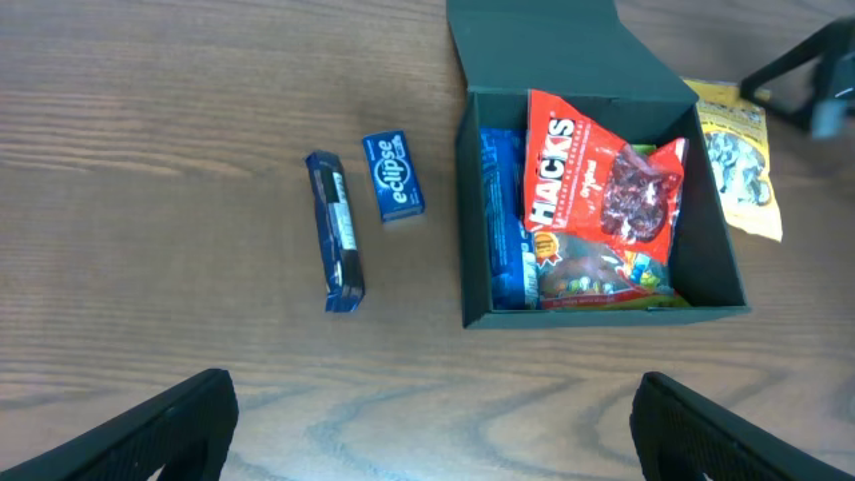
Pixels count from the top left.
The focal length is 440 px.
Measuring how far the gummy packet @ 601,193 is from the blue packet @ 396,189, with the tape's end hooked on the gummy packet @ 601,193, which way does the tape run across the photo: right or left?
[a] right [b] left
b
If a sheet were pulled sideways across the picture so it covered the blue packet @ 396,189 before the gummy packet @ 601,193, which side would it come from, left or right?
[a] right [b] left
b
